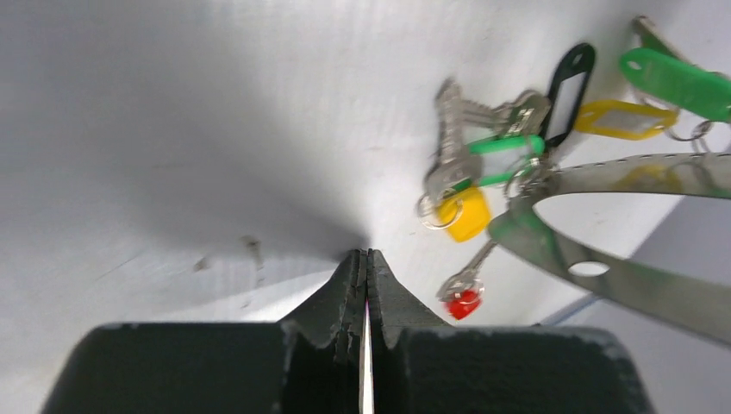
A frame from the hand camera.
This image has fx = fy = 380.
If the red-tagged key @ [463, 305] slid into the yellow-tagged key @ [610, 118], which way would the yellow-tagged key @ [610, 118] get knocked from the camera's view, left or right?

right

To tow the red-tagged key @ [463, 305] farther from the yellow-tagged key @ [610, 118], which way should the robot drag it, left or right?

left

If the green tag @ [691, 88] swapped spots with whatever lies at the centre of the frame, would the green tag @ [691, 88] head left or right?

left

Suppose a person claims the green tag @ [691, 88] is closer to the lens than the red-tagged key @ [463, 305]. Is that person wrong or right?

right

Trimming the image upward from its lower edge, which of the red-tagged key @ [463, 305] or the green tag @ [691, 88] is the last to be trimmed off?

the green tag

